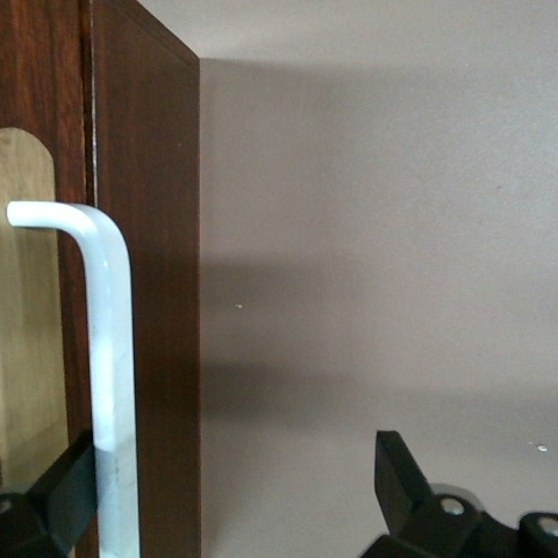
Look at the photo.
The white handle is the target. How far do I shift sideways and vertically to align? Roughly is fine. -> I'd say 39 mm left and 78 mm up.
